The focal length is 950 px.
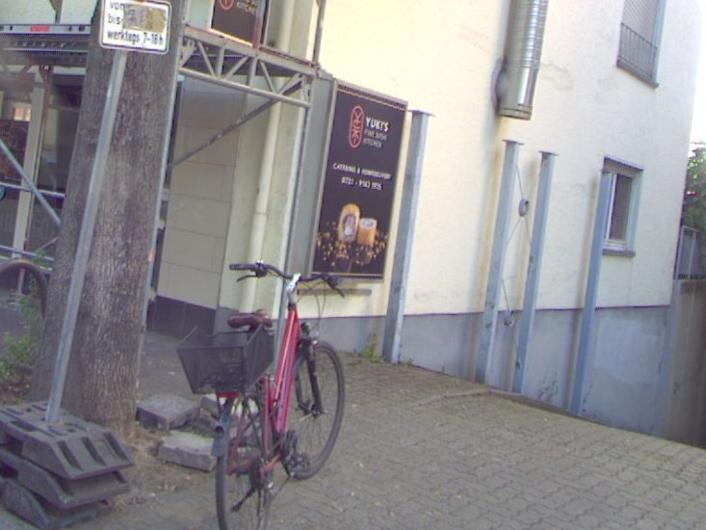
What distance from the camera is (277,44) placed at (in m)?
7.83

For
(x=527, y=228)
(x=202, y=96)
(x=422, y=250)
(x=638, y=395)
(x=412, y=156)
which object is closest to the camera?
(x=202, y=96)

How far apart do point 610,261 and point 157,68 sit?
1113cm

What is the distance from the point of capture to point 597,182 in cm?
1401

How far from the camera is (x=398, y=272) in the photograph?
9.07 metres

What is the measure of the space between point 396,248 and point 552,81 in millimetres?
3994

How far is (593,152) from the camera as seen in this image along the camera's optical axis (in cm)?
1370

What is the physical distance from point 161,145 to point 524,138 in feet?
23.9

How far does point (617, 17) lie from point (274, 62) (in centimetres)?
859

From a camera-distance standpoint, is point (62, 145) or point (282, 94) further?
point (62, 145)

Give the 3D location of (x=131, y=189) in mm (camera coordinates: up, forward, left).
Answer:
(389, 5000, 1192)

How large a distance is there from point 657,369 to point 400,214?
1006 centimetres

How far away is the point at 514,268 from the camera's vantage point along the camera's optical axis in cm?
1195

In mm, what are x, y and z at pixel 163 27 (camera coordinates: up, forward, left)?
(1032, 4170, 855)

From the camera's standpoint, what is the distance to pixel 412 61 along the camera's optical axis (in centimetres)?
913

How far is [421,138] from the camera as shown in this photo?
897cm

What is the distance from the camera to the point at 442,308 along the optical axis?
10439 mm

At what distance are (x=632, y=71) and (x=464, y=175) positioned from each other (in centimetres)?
529

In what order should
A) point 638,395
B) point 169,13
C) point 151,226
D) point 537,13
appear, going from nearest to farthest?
point 169,13
point 151,226
point 537,13
point 638,395

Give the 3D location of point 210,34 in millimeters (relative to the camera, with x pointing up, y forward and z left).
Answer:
(1508, 6305, 967)

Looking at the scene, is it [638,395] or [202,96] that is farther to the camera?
[638,395]

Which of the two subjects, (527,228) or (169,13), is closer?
(169,13)

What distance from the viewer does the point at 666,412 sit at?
59.8 ft
